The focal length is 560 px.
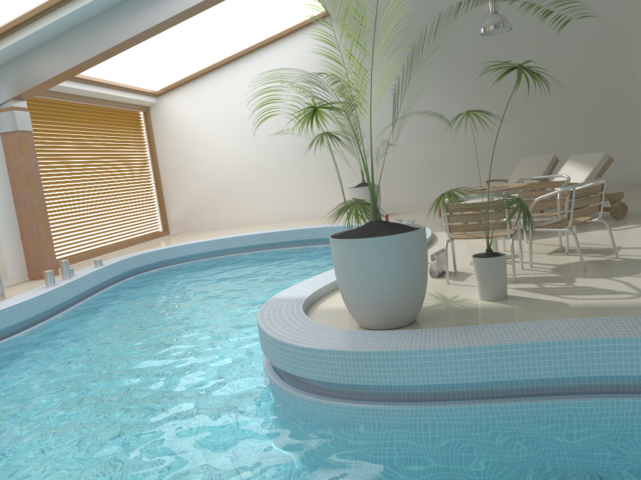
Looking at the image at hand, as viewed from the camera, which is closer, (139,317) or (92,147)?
(139,317)

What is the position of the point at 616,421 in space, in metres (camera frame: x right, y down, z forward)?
(1.42, 0.87, 2.66)

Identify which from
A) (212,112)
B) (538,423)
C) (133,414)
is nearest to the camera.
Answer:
(538,423)

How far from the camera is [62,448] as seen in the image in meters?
3.13

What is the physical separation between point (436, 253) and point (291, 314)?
1.64 m

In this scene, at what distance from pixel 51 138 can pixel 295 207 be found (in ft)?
16.6

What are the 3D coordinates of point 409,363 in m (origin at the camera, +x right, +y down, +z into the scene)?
(0.49, 0.68, 3.05)

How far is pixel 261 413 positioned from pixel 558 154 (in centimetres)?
983

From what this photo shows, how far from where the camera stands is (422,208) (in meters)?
11.8

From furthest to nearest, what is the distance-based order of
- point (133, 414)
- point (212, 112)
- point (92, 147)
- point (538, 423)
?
point (212, 112), point (92, 147), point (133, 414), point (538, 423)

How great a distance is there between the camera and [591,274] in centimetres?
445

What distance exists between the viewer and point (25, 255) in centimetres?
828

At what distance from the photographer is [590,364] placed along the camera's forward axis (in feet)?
9.43

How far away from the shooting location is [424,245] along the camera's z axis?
3.65m

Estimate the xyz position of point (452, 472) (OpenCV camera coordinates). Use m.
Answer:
(0.57, 1.01, 2.41)

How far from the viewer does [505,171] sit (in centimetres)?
1143

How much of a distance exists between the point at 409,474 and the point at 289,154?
10343mm

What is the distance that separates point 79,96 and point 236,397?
866 centimetres

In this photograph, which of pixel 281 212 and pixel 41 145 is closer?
pixel 41 145

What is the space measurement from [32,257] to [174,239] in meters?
3.78

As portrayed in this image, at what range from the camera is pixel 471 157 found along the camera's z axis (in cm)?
1153

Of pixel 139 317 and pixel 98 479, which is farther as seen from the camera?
pixel 139 317

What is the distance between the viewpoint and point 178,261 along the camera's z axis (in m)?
9.93
